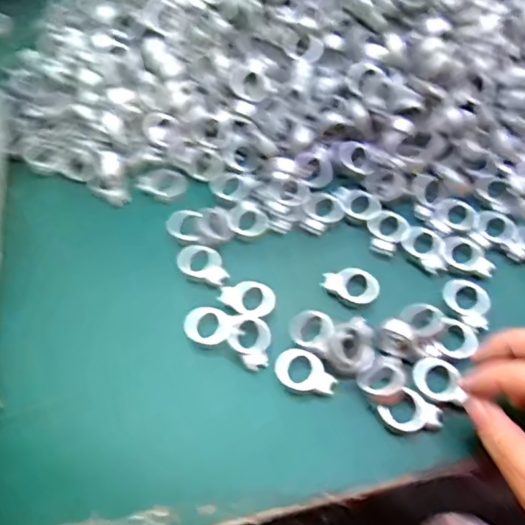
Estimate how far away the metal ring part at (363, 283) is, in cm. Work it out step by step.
Edges: (324, 273), (375, 299)
Real size ~ 4.0 cm
Size in the image = sqrt((375 - 324)**2 + (299 - 273)**2) = 57 px
Focal length ~ 510 px
Distance from the camera = focal length * real size / size in the image = 510 * 4.0 / 57 = 35.8 cm
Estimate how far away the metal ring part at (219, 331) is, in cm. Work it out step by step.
Edges: (185, 318), (240, 318)
Real size ~ 3.6 cm
Size in the image = 240 - 185 = 55 px
Distance from the camera = focal length * real size / size in the image = 510 * 3.6 / 55 = 33.4 cm
